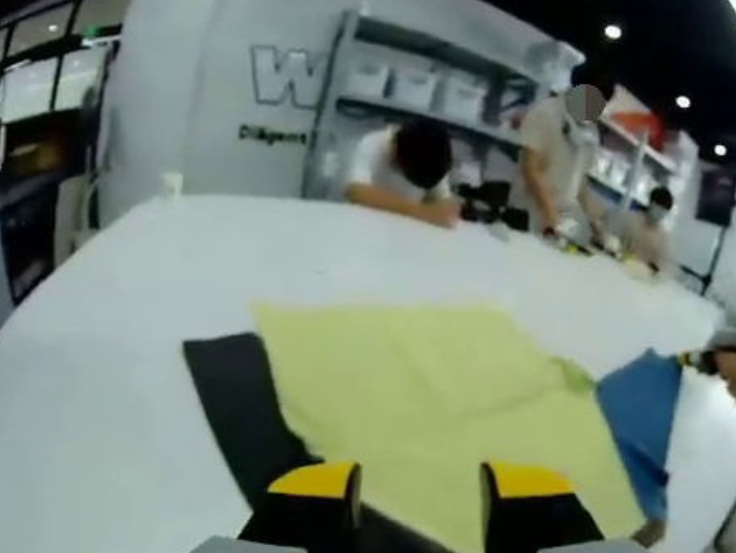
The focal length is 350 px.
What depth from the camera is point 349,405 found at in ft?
0.97

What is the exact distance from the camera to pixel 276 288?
47.4cm

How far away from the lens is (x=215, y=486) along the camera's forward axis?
0.643 ft

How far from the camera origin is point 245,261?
53.6 cm

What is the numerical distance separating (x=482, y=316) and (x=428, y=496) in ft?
1.07

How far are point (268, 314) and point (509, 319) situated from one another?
1.145ft

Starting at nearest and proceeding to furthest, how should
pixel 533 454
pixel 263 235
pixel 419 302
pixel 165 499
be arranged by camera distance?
pixel 165 499, pixel 533 454, pixel 419 302, pixel 263 235

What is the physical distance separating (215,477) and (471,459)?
0.20m

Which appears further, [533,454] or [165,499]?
[533,454]

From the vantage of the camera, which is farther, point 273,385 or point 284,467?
point 273,385

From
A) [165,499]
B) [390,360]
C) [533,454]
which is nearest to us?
[165,499]

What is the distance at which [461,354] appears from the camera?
0.40 meters

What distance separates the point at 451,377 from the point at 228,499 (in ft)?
0.83

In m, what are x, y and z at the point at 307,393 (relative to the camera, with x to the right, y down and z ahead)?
(-0.056, 0.103, 0.300)

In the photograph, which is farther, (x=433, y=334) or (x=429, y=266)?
(x=429, y=266)

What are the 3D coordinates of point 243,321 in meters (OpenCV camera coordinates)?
(-0.145, 0.048, 0.387)

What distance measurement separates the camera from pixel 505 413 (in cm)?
30.6

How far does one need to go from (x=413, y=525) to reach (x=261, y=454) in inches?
4.77

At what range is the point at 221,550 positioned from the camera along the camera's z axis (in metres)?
0.05

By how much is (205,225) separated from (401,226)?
0.47m

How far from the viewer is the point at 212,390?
0.28 meters

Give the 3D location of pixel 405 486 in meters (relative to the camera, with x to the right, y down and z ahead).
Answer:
(0.023, 0.152, 0.222)

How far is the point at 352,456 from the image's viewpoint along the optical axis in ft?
0.80
